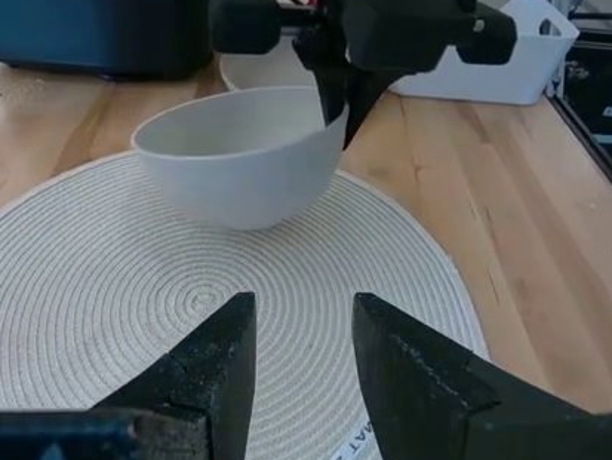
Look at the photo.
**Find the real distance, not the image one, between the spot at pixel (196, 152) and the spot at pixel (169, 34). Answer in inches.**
About 7.4 inches

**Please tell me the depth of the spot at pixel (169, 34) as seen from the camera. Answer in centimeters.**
About 47.4 centimeters

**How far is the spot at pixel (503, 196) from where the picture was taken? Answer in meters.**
About 0.438 meters

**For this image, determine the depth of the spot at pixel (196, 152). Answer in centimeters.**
About 36.1 centimeters

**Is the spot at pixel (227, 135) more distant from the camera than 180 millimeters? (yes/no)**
Yes

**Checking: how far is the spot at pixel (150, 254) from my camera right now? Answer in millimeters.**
About 339 millimeters

